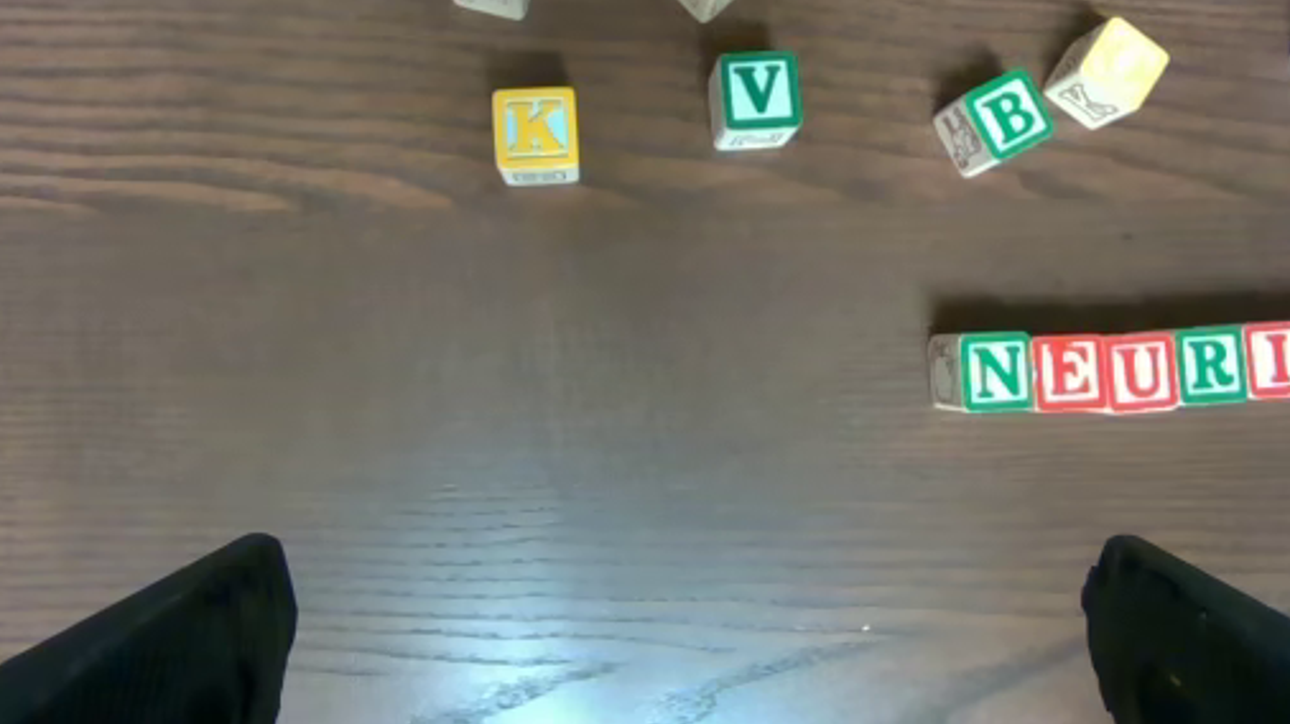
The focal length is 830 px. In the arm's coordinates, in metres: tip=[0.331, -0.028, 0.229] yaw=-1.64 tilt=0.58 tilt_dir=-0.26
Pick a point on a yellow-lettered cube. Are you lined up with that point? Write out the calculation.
Yellow-lettered cube: pixel (536, 113)
Spot straight below the gripper: (603, 441)
Offset right in the picture ~ -0.028 m
Offset up in the picture ~ 0.121 m
Picture right, in the arm's axes = (cos(yaw), sin(yaw)) = (cos(-1.64), sin(-1.64)) = (-0.069, -0.998)
Picture up, in the arm's axes = (-sin(yaw), cos(yaw)) = (0.998, -0.069)
Move = offset right * picture right + offset up * picture up = -0.028 * (-0.069, -0.998) + 0.121 * (0.998, -0.069) = (0.123, 0.020) m
Target = tip + move = (0.331, -0.028) + (0.123, 0.020) = (0.454, -0.008) m
Length of the move = sqrt(0.123**2 + 0.020**2) = 0.125 m
Lined up (within 0.02 m)? 0.125 >= 0.02, so no
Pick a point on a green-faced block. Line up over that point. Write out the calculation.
Green-faced block: pixel (1212, 350)
Spot straight below the gripper: (603, 441)
Offset right in the picture ~ 0.241 m
Offset up in the picture ~ 0.039 m
Picture right, in the arm's axes = (cos(yaw), sin(yaw)) = (cos(-1.64), sin(-1.64)) = (-0.069, -0.998)
Picture up, in the arm's axes = (-sin(yaw), cos(yaw)) = (0.998, -0.069)
Move = offset right * picture right + offset up * picture up = 0.241 * (-0.069, -0.998) + 0.039 * (0.998, -0.069) = (0.022, -0.243) m
Target = tip + move = (0.331, -0.028) + (0.022, -0.243) = (0.353, -0.271) m
Length of the move = sqrt(0.022**2 + (-0.243)**2) = 0.244 m
Lined up already (within 0.02 m)? 0.244 >= 0.02, so no
